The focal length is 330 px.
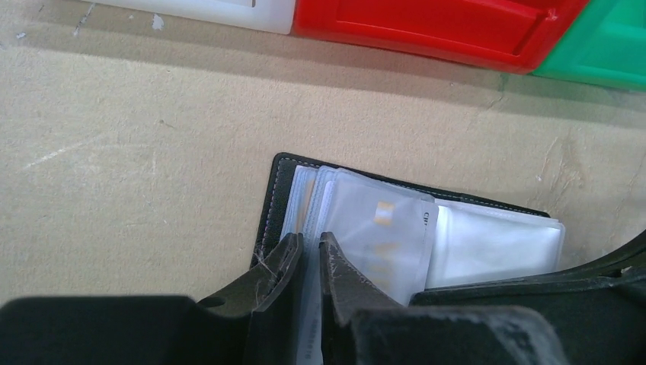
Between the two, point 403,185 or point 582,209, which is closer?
point 403,185

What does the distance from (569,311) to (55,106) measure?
8.92 inches

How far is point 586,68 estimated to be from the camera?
0.523ft

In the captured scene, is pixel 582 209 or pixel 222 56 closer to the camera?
pixel 222 56

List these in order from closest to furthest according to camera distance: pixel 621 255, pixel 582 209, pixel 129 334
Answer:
pixel 129 334 < pixel 621 255 < pixel 582 209

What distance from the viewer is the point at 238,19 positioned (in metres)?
0.128

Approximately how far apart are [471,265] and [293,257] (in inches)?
4.15

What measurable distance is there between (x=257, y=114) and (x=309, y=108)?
26 mm

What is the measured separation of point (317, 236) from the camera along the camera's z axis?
0.502 feet

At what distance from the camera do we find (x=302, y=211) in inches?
6.27

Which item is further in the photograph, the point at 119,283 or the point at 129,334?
the point at 119,283

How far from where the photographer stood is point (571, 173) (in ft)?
0.667

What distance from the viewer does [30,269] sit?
5.39 inches

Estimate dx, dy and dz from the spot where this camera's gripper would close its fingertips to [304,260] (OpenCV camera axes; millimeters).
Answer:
(-3, 10, 4)

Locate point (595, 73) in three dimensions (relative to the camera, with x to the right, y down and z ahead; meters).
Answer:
(0.134, -0.056, 0.163)

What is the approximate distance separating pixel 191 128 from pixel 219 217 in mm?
44

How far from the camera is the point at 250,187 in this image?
0.158 m

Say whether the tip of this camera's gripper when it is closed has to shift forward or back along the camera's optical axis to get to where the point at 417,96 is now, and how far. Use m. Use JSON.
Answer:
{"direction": "forward", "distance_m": 0.030}

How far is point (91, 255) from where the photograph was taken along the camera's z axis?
14.2 cm

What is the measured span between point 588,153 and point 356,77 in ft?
0.525

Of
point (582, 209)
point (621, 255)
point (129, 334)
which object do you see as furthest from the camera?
point (582, 209)

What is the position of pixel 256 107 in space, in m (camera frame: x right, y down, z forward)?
(-0.035, -0.038, 0.158)

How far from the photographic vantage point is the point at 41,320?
1.22 inches

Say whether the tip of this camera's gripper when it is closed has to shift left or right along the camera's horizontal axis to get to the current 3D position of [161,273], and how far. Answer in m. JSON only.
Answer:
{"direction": "left", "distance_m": 0.069}

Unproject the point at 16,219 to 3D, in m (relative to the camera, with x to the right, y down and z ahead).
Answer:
(-0.130, 0.014, 0.136)

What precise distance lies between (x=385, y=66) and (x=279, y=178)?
0.082 metres

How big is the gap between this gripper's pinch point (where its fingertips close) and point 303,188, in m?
0.027
